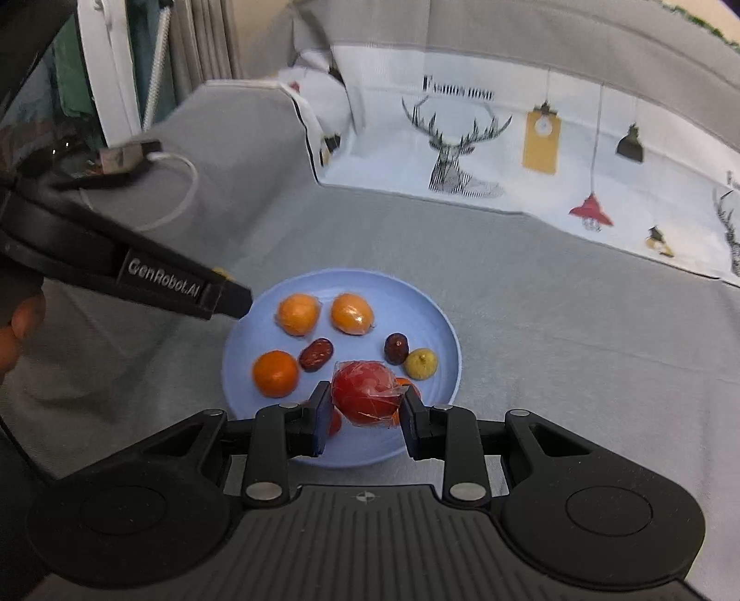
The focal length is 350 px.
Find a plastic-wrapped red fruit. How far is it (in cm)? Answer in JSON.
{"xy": [366, 392], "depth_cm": 13.1}
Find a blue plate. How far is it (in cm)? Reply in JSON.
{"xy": [430, 319], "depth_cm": 31.1}
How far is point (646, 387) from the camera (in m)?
0.26
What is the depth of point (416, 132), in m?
0.55
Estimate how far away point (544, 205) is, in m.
0.48
